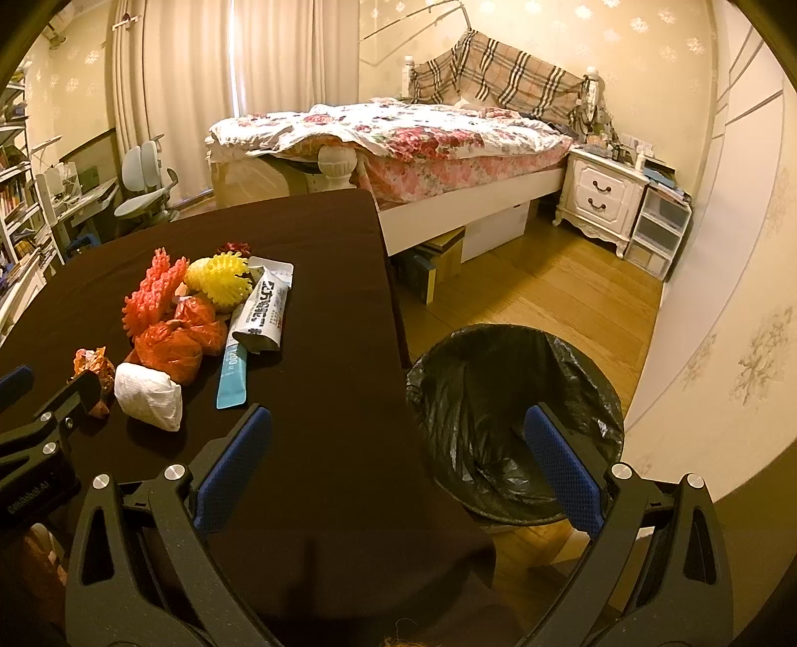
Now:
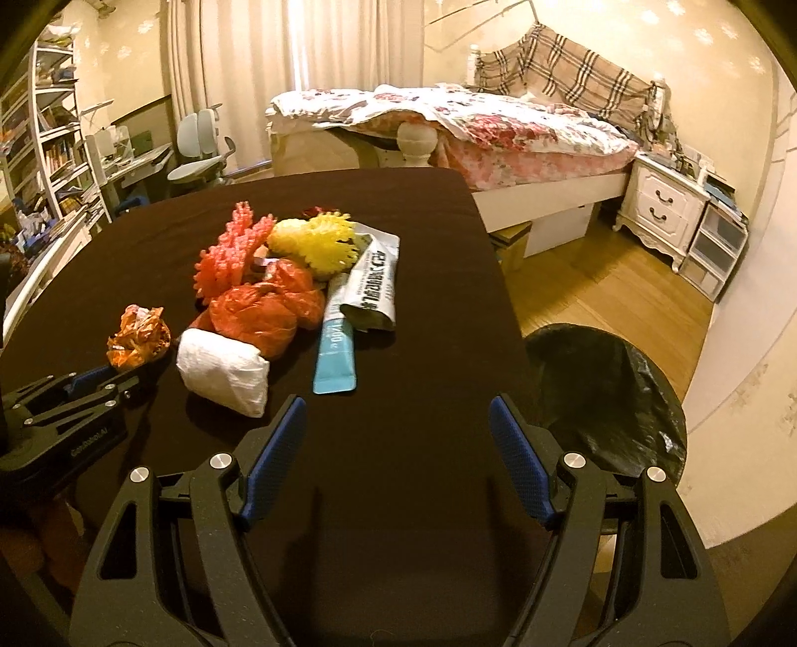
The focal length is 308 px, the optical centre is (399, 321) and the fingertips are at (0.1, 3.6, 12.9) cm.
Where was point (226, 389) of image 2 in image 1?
[147, 409]
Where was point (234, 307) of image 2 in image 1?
[151, 342]
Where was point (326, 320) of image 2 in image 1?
[227, 346]
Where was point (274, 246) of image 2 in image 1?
[189, 284]
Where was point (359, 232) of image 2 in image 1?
[254, 265]
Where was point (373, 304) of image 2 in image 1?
[258, 330]
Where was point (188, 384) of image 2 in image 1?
[123, 409]
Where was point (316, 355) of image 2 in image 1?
[219, 377]
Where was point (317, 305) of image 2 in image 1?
[218, 335]
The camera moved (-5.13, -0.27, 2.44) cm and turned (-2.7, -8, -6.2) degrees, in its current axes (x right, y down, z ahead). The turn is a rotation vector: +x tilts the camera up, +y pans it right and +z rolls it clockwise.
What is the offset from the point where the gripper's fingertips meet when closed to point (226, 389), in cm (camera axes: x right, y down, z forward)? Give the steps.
Match in image 1: (147, 409)
Lens distortion: too large to triangulate
Depth by eye ≈ 12.9 cm
Right of the camera ≈ -8.4 cm
Down from the camera ≈ 3.3 cm
From the fingertips = (right, down, depth) − fingertips = (-8.4, 3.3, 12.9) − (0.1, 3.6, 12.9) = (-8.5, -0.3, 0.0) cm
Is that point where the fingertips would close? no
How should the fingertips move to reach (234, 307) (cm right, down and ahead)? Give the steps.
Match in image 1: (151, 342)
Lens distortion: too large to triangulate
Depth by eye ≈ 15.3 cm
Right of the camera ≈ -9.1 cm
Down from the camera ≈ -0.8 cm
From the fingertips = (right, down, depth) − fingertips = (-9.1, -0.8, 15.3) − (0.1, 3.6, 12.9) = (-9.2, -4.4, 2.4) cm
Is that point where the fingertips would close? no
